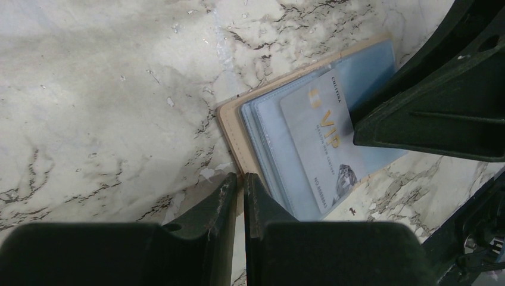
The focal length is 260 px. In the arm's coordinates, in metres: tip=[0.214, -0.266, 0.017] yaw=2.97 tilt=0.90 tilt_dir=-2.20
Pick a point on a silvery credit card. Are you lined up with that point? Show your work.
Silvery credit card: at (314, 106)
Spot straight below the gripper: (237, 176)
Offset right in the picture ≈ 0.051 m
Offset up in the picture ≈ 0.042 m
Picture right, in the arm's axes = (cos(yaw), sin(yaw)) = (cos(2.97), sin(2.97)) = (-0.985, 0.171)
Picture up, in the arm's axes = (-sin(yaw), cos(yaw)) = (-0.171, -0.985)
Move = offset right × picture right + offset up × picture up = 0.051 × (-0.985, 0.171) + 0.042 × (-0.171, -0.985) = (-0.057, -0.033) m
Target = tip + move = (0.214, -0.266) + (-0.057, -0.033) = (0.157, -0.299) m
Length of the move = √((-0.057)² + (-0.033)²) = 0.066 m
Lined up (within 0.02 m)? 0.066 ≥ 0.02, so no
